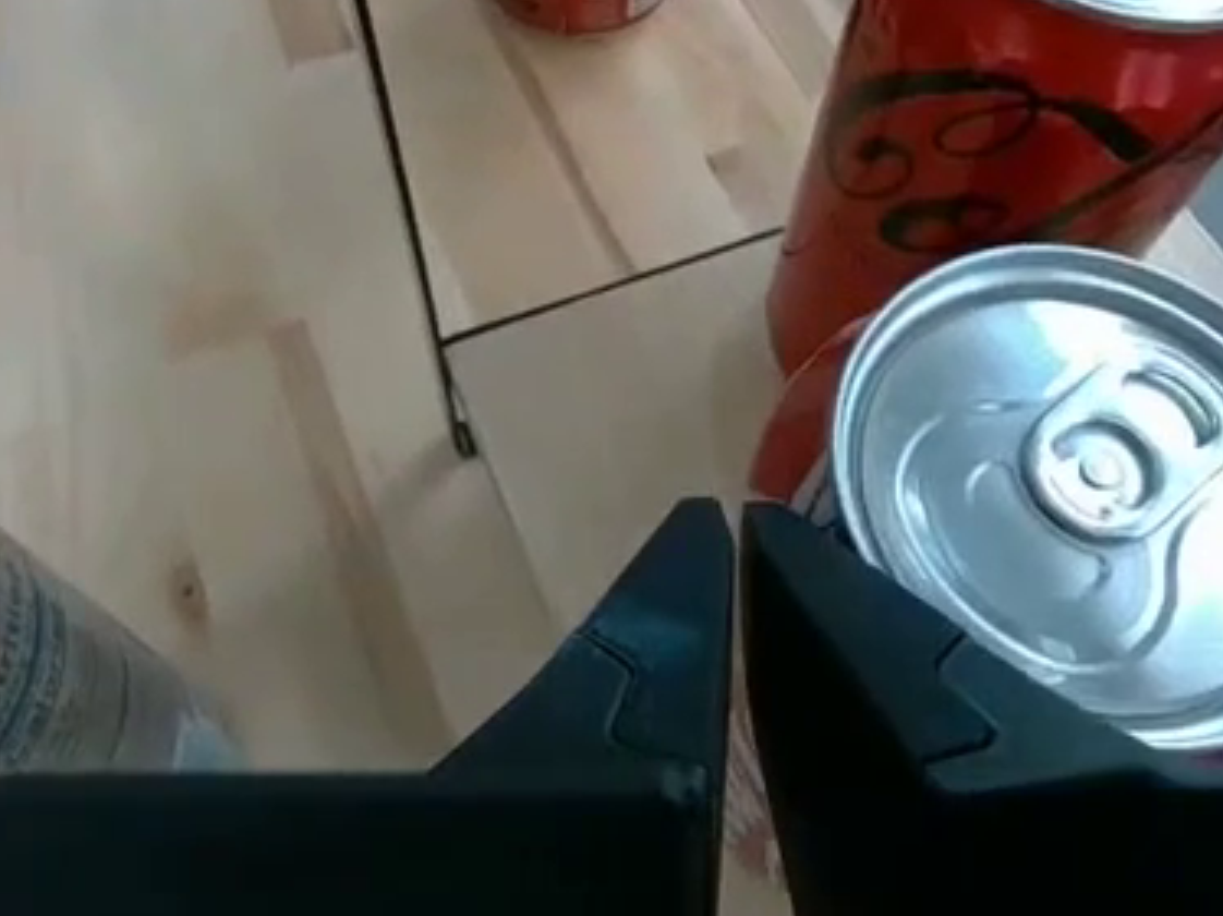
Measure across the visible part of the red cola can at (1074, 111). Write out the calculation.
Real size ~ 5.9 cm
Endpoints: (842, 44), (1219, 153)
Size in the image = sqrt((1219 - 842)**2 + (153 - 44)**2) = 392 px
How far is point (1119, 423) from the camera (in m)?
0.11
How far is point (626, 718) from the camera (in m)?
0.06
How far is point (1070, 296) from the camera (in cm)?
11.8
